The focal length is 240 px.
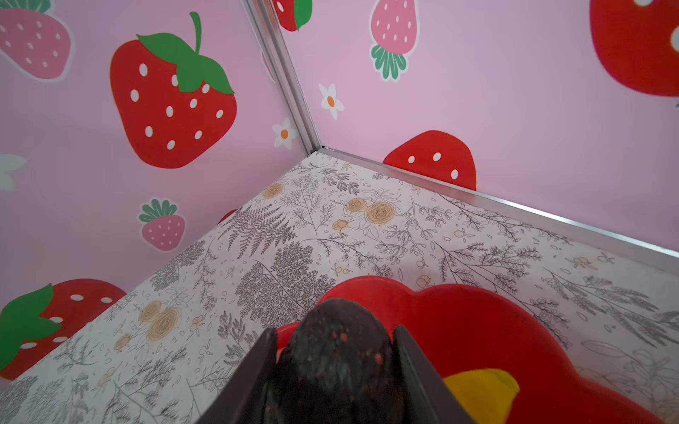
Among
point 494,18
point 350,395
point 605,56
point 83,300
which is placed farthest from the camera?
point 83,300

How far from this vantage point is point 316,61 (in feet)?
1.321

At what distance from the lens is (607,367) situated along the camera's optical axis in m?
0.155

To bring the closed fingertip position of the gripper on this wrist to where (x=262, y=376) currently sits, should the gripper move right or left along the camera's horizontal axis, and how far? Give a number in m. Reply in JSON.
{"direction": "left", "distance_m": 0.019}

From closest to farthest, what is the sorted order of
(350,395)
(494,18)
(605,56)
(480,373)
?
1. (350,395)
2. (480,373)
3. (605,56)
4. (494,18)

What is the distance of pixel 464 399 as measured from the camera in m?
0.122

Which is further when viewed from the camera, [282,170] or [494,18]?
[282,170]

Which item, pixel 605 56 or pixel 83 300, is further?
pixel 83 300

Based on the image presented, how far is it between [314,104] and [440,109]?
0.869 feet

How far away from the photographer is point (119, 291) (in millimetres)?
411

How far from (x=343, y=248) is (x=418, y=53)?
0.231m

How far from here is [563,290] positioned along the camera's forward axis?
0.193m

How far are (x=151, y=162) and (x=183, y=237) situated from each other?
140 millimetres

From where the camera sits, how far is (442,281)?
22.8 cm

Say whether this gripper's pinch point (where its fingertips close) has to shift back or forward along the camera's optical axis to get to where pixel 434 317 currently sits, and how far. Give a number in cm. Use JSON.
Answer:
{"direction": "forward", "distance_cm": 7.4}

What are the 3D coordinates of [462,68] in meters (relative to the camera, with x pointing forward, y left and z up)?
(0.248, -0.133, 0.134)

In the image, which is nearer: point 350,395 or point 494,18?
point 350,395

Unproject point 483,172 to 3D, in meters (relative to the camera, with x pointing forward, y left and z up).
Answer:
(0.295, -0.184, 0.038)

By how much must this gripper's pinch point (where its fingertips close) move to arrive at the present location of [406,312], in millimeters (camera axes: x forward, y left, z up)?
(82, -54, -24)

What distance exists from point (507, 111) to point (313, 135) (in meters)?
0.370

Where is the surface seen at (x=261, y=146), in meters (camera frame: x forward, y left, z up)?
(0.495, 0.153, 0.115)

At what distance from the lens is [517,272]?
0.698 feet

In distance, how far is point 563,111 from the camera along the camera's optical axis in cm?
20.7

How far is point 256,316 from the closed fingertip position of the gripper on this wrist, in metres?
0.201

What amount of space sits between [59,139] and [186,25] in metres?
0.226

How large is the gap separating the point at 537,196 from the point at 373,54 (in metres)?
0.254

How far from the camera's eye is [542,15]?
186 mm
